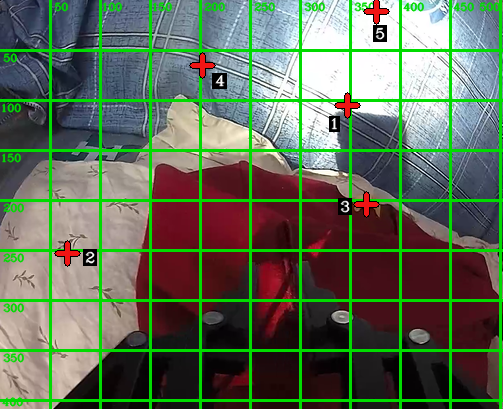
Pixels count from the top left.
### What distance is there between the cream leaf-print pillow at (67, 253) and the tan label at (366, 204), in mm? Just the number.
301

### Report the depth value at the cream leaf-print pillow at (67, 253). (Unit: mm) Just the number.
148

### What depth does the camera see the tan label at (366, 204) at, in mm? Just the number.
273

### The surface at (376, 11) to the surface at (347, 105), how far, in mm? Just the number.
133

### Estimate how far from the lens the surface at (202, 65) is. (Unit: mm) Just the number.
235

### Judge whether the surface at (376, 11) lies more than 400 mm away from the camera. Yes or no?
No.

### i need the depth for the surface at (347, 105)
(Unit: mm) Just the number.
269

